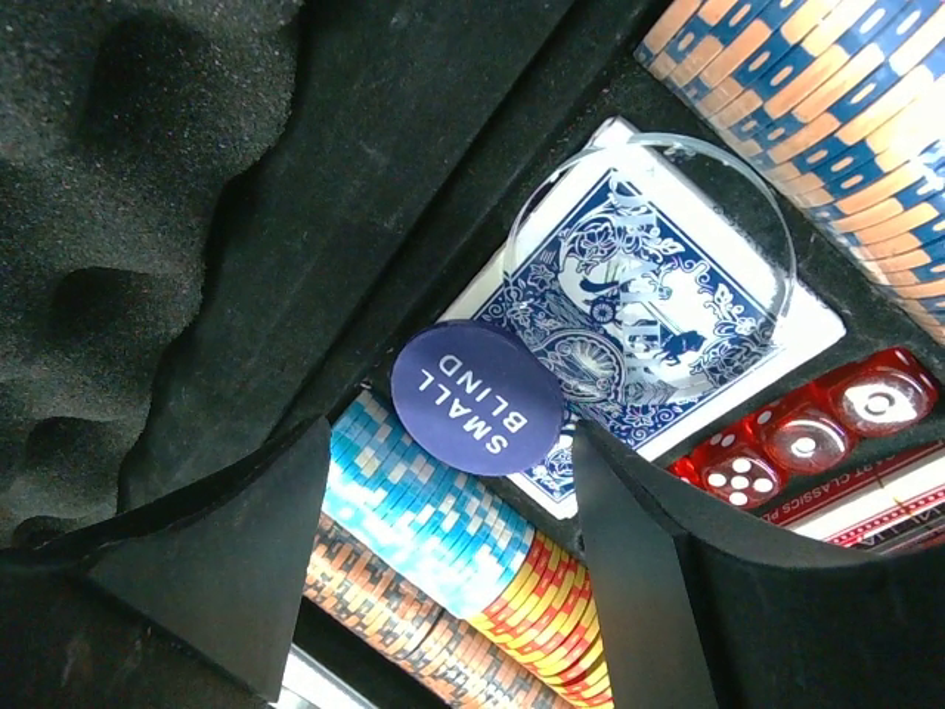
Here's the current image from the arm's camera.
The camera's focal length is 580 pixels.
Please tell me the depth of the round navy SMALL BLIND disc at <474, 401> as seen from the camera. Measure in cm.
approximately 15.3 centimeters

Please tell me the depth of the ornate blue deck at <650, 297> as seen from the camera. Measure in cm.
approximately 12.2 centimeters

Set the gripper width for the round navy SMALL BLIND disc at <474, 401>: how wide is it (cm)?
approximately 4.8 centimeters

